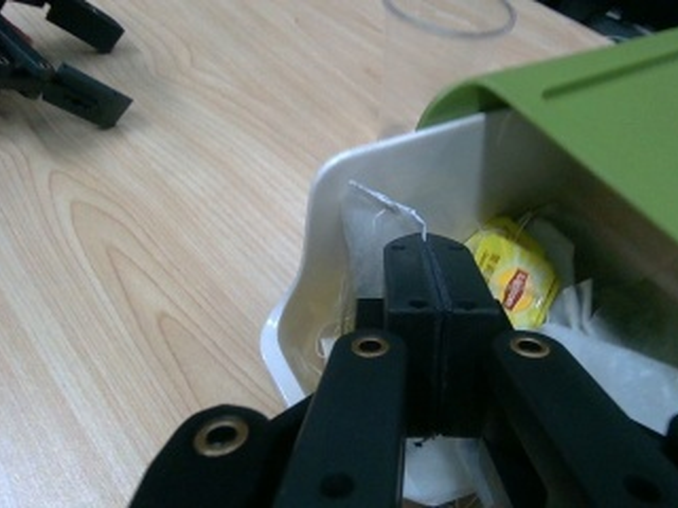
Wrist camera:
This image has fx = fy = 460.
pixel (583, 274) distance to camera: 165mm
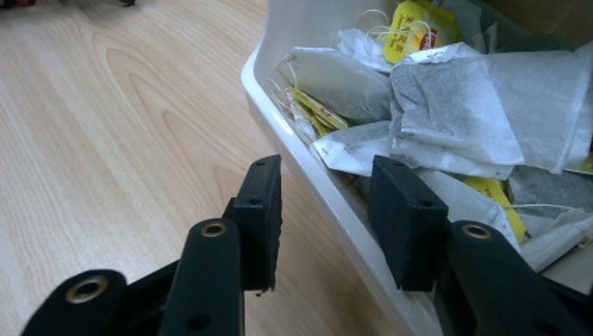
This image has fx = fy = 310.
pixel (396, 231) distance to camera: 80mm
